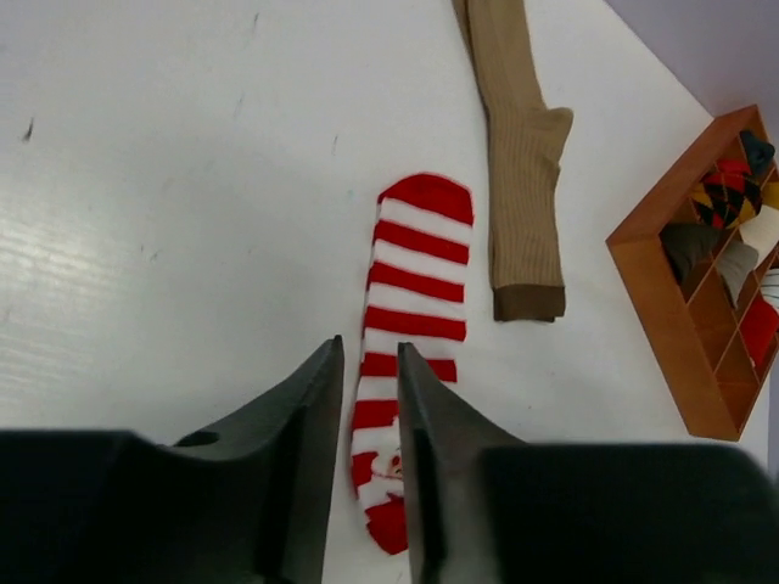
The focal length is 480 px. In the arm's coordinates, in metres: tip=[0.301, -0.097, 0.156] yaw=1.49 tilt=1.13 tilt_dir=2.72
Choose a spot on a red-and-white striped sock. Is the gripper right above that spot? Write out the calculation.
Red-and-white striped sock: pixel (422, 230)
Going straight down, the gripper lands at: (229, 354)
Offset right in the picture ≈ 0.125 m
Offset up in the picture ≈ 0.088 m
Picture right, in the arm's axes = (cos(yaw), sin(yaw)) = (cos(1.49), sin(1.49)) = (0.081, 0.997)
Picture up, in the arm's axes = (-sin(yaw), cos(yaw)) = (-0.997, 0.081)
Move = offset right × picture right + offset up × picture up = 0.125 × (0.081, 0.997) + 0.088 × (-0.997, 0.081) = (-0.078, 0.132) m
Goal = tip + move = (0.301, -0.097) + (-0.078, 0.132) = (0.223, 0.035) m
Distance to move = √((-0.078)² + 0.132²) = 0.153 m
Lined up (within 0.02 m)? 0.153 ≥ 0.02, so no
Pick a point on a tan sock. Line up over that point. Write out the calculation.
Tan sock: pixel (528, 133)
Going straight down, the gripper lands at: (229, 354)
Offset right in the picture ≈ 0.236 m
Offset up in the picture ≈ 0.192 m
Picture right, in the arm's axes = (cos(yaw), sin(yaw)) = (cos(1.49), sin(1.49)) = (0.081, 0.997)
Picture up, in the arm's axes = (-sin(yaw), cos(yaw)) = (-0.997, 0.081)
Move = offset right × picture right + offset up × picture up = 0.236 × (0.081, 0.997) + 0.192 × (-0.997, 0.081) = (-0.172, 0.251) m
Goal = tip + move = (0.301, -0.097) + (-0.172, 0.251) = (0.129, 0.154) m
Distance to move = √((-0.172)² + 0.251²) = 0.304 m
Lined up before moving (within 0.02 m)? 0.304 ≥ 0.02, so no
